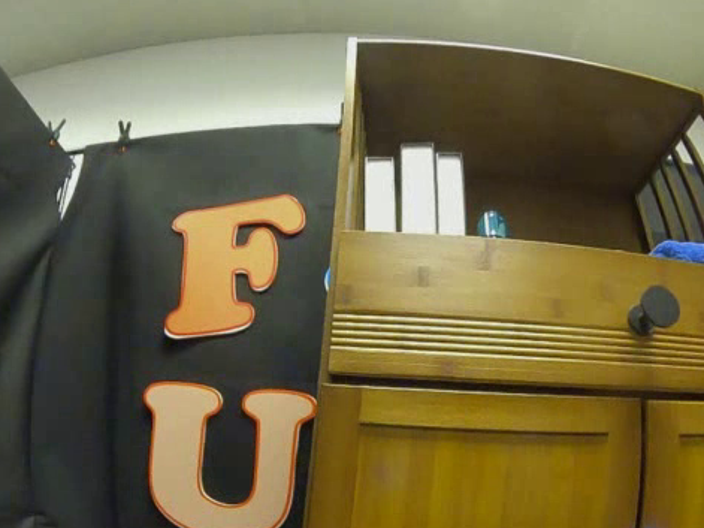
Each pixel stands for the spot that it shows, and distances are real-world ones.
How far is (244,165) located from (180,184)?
0.15 metres

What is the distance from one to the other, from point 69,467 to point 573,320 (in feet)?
2.87

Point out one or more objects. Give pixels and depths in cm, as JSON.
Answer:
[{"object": "open shelf stand white books", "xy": [416, 190], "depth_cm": 57.5}, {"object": "black round knob", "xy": [653, 307], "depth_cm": 35.4}]

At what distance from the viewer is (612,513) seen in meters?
0.30

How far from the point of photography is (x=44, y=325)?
2.664ft

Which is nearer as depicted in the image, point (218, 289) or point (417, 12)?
point (218, 289)

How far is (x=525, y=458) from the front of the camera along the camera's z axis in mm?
330

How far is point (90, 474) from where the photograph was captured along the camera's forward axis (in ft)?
2.36

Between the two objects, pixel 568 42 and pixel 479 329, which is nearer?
pixel 479 329

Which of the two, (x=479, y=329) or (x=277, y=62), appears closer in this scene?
(x=479, y=329)

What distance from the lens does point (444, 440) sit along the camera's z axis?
0.34 meters

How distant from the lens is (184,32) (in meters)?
1.89

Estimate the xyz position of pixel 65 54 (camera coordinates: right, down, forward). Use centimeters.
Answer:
(-135.2, -131.2, 189.8)

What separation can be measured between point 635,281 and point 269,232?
667 millimetres

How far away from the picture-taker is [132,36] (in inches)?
73.71

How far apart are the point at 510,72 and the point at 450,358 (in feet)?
1.88

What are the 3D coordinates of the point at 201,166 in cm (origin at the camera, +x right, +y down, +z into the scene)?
(-33.2, -26.4, 103.9)

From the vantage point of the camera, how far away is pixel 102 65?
1.77m
